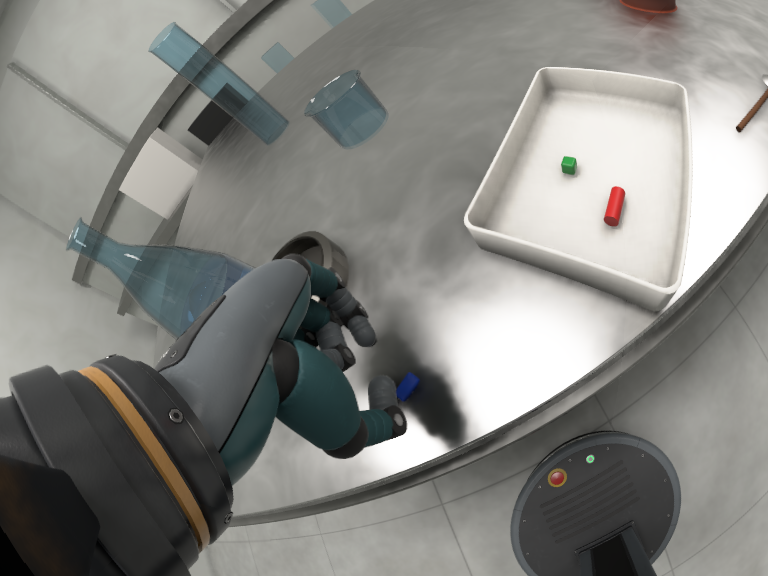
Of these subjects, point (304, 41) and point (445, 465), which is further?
point (304, 41)

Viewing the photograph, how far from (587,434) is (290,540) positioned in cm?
134.5

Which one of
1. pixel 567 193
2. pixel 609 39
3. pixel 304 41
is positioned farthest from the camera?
pixel 304 41

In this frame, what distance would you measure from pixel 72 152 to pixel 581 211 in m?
2.638

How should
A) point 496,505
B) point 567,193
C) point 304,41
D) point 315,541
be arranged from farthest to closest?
point 304,41, point 315,541, point 496,505, point 567,193

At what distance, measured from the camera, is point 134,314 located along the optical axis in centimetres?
168.6

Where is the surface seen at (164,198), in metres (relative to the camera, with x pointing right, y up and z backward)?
(-1.133, 0.462, -1.261)

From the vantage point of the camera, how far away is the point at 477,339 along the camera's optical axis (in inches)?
6.92

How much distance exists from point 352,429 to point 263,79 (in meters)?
1.692

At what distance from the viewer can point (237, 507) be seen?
223 millimetres

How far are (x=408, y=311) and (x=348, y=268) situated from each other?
77 mm

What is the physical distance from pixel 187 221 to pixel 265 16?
3.732 feet

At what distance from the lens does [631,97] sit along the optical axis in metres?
0.157

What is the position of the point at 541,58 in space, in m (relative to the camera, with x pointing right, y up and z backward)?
(0.171, 0.249, -0.238)

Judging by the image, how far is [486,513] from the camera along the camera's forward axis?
2.493 ft

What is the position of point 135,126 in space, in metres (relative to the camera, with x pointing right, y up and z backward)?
(-1.600, 1.040, -1.327)

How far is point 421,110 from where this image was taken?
0.999 ft

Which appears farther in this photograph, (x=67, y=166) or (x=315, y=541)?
(x=67, y=166)

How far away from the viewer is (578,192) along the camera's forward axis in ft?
0.552

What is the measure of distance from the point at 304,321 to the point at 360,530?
1212 millimetres

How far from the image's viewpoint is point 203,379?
6.8cm

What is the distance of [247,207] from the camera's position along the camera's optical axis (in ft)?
1.515

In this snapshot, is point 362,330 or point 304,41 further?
point 304,41
